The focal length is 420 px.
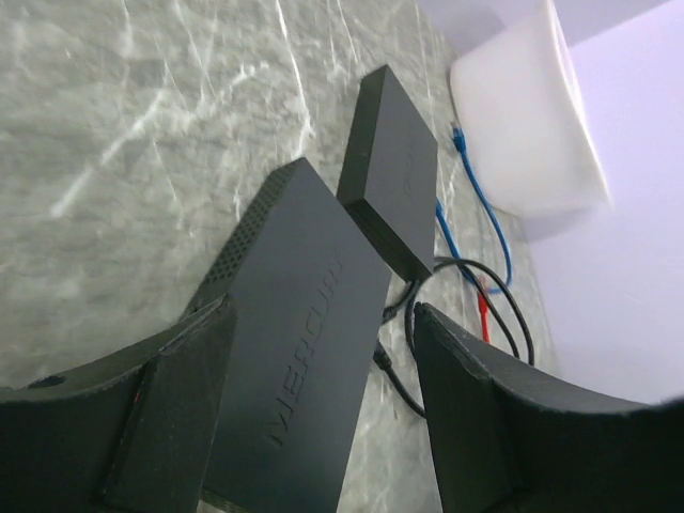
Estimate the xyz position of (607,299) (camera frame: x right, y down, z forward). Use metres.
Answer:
(0.480, 0.073, 0.744)

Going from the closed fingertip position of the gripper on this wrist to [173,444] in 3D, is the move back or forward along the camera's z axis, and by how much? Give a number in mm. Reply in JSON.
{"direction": "back", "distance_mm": 54}

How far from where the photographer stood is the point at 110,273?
154mm

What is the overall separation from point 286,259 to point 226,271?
0.030 meters

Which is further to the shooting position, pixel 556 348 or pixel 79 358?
pixel 556 348

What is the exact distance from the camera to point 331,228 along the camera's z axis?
23.2cm

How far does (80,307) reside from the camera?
143 millimetres

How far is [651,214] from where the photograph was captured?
708mm

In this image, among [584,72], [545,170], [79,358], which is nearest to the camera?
[79,358]

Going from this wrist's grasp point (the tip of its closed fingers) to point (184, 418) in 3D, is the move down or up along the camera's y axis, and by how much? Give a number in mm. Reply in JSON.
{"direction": "down", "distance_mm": 21}

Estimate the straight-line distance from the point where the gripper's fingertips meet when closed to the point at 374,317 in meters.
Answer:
0.101

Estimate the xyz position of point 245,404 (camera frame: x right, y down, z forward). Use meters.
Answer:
(-0.036, 0.055, 0.159)

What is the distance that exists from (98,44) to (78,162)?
56 millimetres

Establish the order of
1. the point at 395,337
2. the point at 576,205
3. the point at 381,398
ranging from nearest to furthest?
the point at 381,398
the point at 395,337
the point at 576,205

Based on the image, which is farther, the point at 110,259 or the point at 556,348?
the point at 556,348

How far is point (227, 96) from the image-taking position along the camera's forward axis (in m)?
0.226

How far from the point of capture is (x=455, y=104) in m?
0.584

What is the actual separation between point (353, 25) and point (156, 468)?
1.296 feet

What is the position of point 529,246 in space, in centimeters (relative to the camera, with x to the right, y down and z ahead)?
(37.1, -2.5, 81.9)

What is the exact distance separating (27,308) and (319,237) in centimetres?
12.8

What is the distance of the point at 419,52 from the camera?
524mm

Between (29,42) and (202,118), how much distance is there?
0.073m

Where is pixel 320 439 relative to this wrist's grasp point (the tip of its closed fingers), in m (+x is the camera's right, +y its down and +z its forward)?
(-0.003, 0.063, 0.037)

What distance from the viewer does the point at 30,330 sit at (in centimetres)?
13.0

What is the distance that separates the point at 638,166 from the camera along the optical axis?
717mm

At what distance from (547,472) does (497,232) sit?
1.838 ft

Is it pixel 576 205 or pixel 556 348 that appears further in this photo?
pixel 556 348
